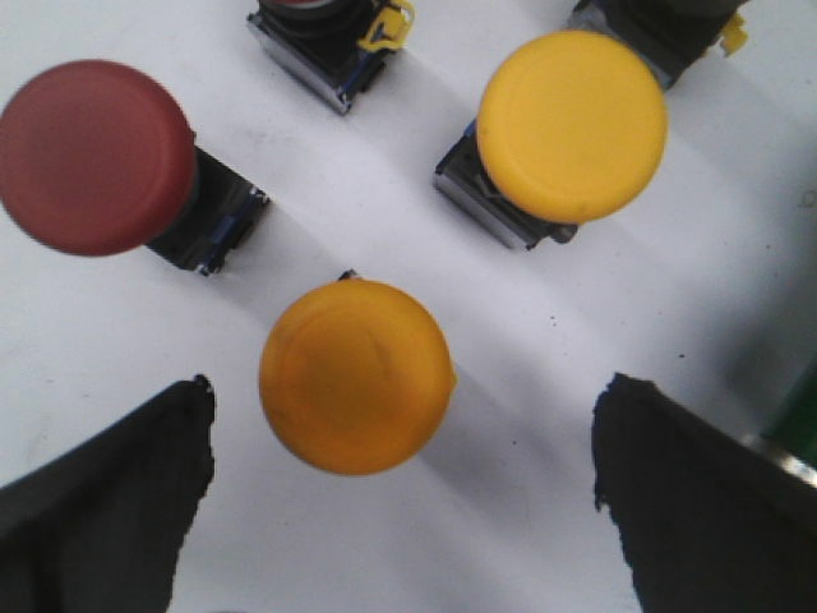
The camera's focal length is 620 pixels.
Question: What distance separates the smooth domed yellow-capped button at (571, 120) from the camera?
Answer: Close to 4.9 in.

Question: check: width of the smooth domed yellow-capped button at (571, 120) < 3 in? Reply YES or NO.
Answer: YES

